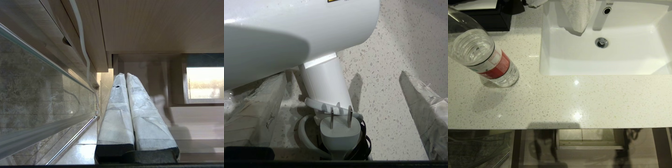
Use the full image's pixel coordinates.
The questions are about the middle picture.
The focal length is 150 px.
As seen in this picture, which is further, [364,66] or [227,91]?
[364,66]

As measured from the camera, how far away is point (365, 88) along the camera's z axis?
0.619 ft

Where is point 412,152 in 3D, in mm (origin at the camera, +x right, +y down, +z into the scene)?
(122, 111, 244)

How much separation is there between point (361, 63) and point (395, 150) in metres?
0.141

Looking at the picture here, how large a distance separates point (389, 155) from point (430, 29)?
0.701 feet

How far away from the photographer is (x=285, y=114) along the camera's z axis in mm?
141

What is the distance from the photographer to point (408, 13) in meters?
0.224

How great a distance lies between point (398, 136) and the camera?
22.5 cm

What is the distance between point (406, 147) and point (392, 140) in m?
0.037

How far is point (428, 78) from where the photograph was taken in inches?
10.14

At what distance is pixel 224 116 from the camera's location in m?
0.113

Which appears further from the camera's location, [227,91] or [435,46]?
[435,46]

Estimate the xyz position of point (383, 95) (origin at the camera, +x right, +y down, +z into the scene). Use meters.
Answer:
(0.063, 0.016, 0.205)

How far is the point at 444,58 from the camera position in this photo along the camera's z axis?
11.06 inches

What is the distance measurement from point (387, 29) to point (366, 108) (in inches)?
4.28

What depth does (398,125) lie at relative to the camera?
0.224 m

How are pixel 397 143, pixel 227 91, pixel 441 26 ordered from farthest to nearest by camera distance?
pixel 441 26 > pixel 397 143 > pixel 227 91

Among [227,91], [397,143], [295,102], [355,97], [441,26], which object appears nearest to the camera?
[227,91]

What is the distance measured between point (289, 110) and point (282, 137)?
0.027 metres

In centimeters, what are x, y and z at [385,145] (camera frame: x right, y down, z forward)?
(6.9, 8.6, 21.2)

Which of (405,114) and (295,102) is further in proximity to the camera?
(405,114)

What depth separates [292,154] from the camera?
0.480 feet

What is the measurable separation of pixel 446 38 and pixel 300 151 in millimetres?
313
